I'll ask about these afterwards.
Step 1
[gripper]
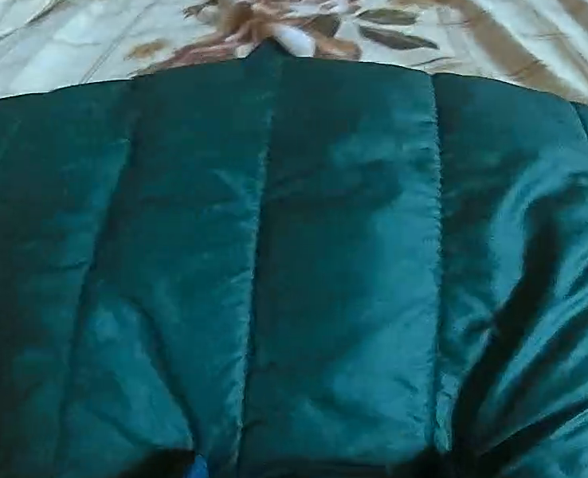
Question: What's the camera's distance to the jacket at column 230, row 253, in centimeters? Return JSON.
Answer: {"result_cm": 12.8}

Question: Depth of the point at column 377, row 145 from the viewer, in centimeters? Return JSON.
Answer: {"result_cm": 14.1}

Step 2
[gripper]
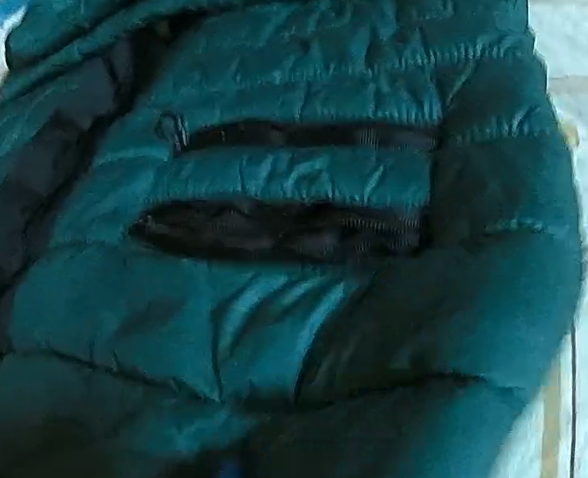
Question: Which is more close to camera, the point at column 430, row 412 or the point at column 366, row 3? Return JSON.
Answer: {"result": "point at column 430, row 412"}

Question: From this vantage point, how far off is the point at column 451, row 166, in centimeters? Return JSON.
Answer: {"result_cm": 14.6}

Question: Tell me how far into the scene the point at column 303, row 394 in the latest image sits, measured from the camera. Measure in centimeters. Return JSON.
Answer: {"result_cm": 11.3}

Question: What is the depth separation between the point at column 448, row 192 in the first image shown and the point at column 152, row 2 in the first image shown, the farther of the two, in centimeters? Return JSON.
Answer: {"result_cm": 38.5}

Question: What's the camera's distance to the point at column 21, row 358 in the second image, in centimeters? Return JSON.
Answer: {"result_cm": 15.7}

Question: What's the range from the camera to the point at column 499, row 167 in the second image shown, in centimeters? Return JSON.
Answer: {"result_cm": 13.6}

